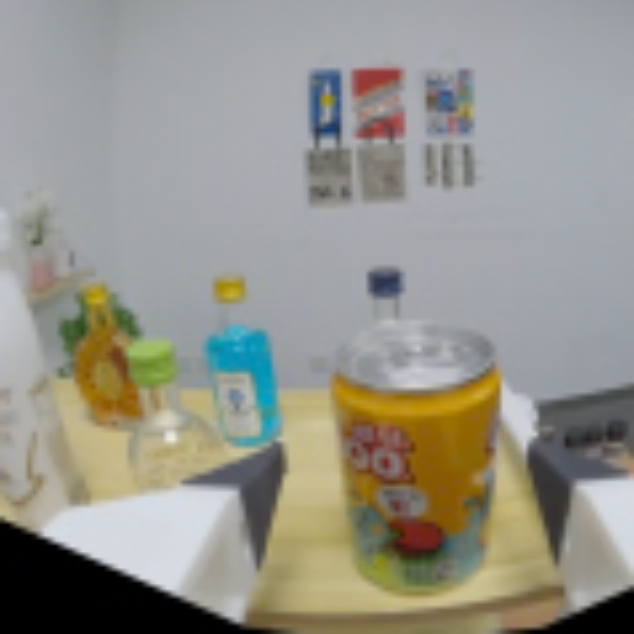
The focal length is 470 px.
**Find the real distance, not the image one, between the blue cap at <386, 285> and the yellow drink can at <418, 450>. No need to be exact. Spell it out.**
thirteen centimetres

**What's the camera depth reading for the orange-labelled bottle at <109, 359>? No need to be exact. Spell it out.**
twenty-eight centimetres

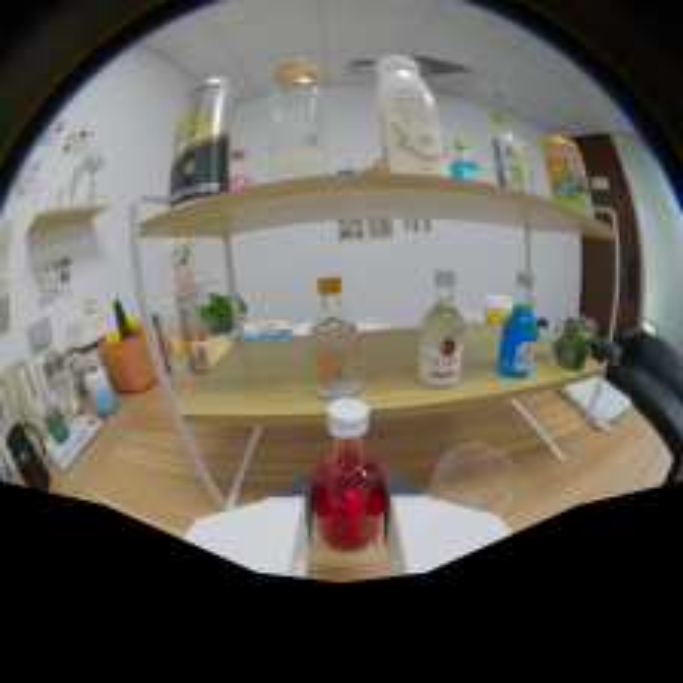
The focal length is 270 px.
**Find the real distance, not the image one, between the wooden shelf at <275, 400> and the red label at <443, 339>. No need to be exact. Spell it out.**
fifteen centimetres

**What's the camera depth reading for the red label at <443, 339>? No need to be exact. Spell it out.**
twenty centimetres

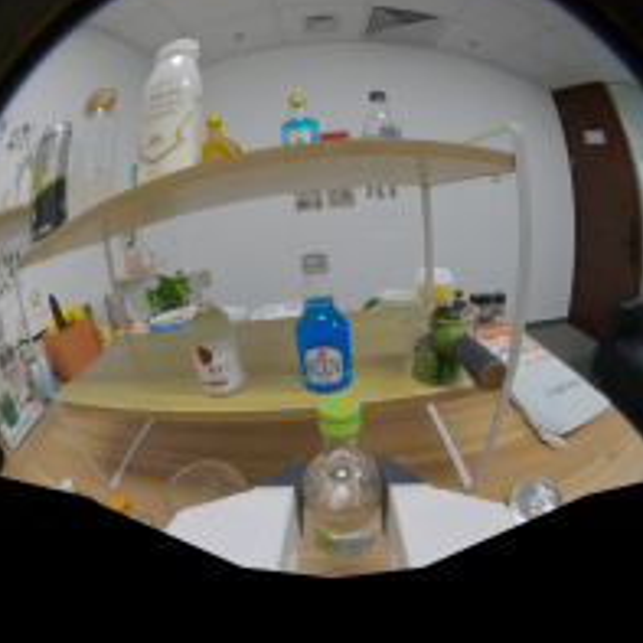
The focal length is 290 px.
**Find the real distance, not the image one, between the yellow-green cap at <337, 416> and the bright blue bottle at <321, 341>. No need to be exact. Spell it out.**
ten centimetres

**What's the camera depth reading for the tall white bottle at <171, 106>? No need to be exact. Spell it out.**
thirteen centimetres

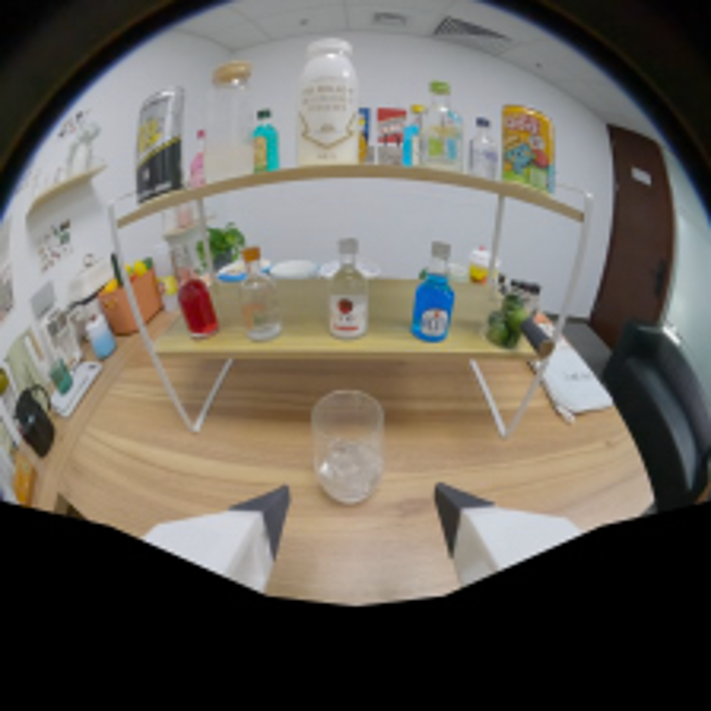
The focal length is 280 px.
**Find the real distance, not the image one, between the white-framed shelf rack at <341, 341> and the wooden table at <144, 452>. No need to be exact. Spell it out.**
thirty-six centimetres

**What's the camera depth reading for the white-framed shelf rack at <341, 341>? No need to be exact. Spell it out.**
twenty-eight centimetres

